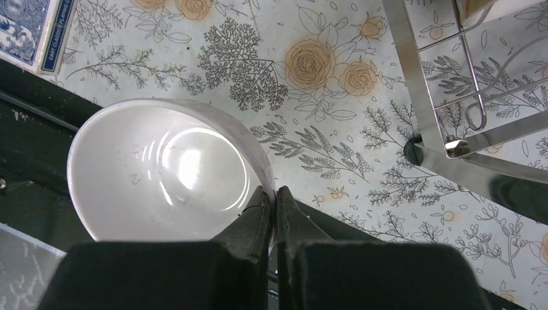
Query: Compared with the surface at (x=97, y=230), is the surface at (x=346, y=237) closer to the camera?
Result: no
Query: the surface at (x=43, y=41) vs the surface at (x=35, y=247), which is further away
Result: the surface at (x=35, y=247)
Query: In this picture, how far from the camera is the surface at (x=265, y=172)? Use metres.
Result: around 0.134 metres
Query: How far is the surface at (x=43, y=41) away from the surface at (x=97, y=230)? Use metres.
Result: around 0.180 metres
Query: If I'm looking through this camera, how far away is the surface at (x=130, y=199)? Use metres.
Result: around 0.169 metres
